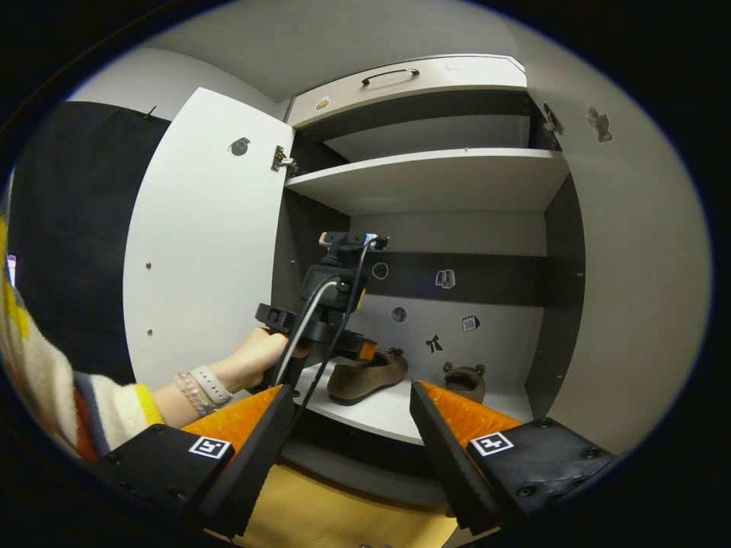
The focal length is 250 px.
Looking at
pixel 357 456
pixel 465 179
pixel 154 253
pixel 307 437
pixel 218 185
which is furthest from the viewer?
pixel 307 437

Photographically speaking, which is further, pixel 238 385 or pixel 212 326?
pixel 212 326

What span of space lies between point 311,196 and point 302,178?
0.301 ft

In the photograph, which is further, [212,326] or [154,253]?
[212,326]

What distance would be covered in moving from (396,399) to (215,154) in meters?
0.585

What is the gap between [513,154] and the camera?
0.788ft

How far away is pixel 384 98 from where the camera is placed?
0.324 meters

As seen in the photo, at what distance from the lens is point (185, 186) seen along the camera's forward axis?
251 mm

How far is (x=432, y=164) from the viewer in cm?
31.0

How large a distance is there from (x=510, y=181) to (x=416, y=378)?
0.506m

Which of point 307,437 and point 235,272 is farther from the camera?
point 307,437

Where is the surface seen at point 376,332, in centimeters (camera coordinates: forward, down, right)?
(62.3, 17.4, 3.1)

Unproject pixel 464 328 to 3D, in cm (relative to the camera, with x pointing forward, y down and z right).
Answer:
(52.0, 14.2, 23.2)

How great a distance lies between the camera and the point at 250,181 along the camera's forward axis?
349 millimetres

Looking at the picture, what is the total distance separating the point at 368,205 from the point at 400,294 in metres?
0.258

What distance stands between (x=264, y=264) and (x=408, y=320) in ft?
1.222

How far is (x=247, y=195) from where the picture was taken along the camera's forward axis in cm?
34.9

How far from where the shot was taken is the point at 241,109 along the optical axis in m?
0.298

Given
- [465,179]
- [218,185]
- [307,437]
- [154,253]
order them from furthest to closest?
[307,437]
[465,179]
[218,185]
[154,253]

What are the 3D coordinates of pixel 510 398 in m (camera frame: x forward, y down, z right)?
(0.375, 0.288, 0.310)

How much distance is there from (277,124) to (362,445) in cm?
83.2

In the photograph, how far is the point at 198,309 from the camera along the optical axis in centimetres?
28.6

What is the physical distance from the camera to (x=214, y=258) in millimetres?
309
